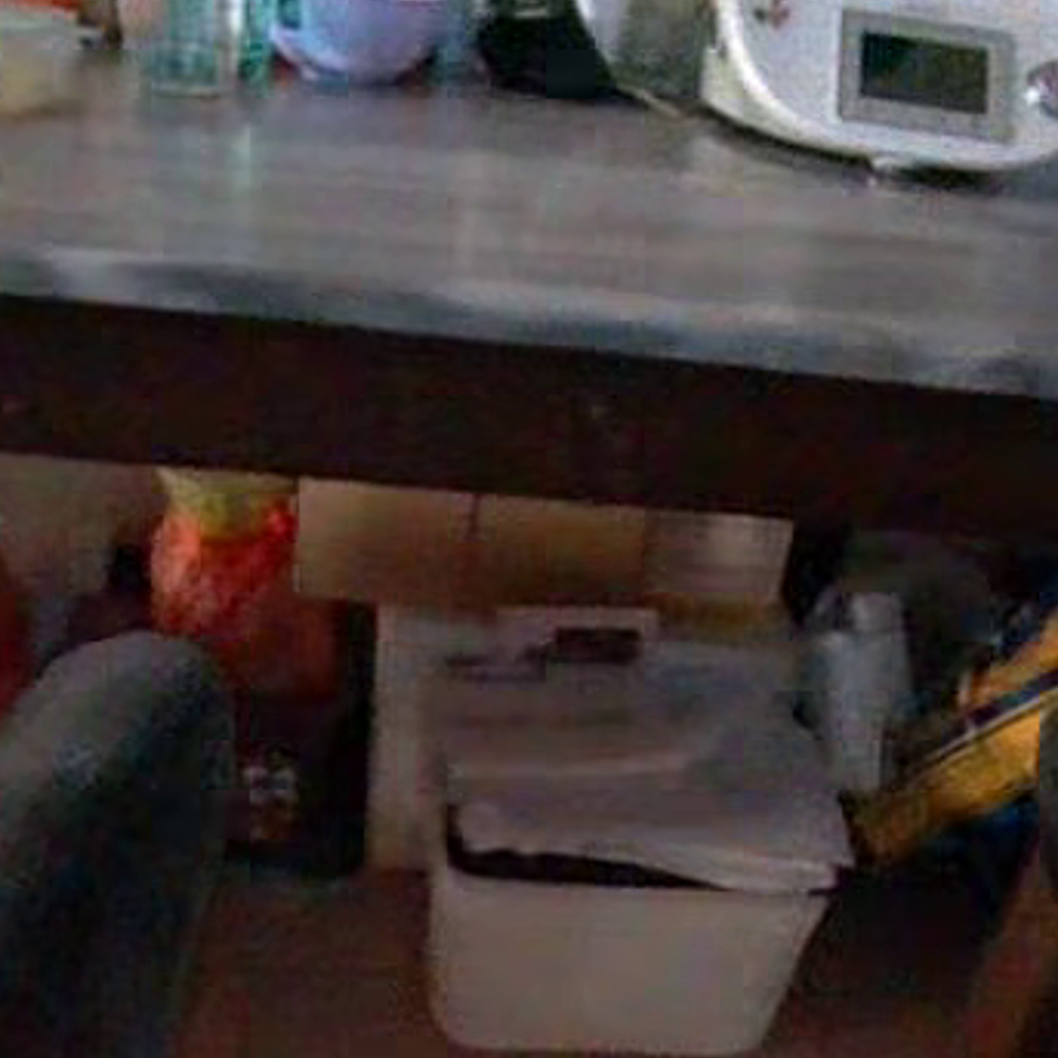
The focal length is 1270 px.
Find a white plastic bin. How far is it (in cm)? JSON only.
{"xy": [541, 967], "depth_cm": 98.7}
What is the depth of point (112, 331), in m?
0.462
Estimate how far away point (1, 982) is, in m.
0.064
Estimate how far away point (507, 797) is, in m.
0.938
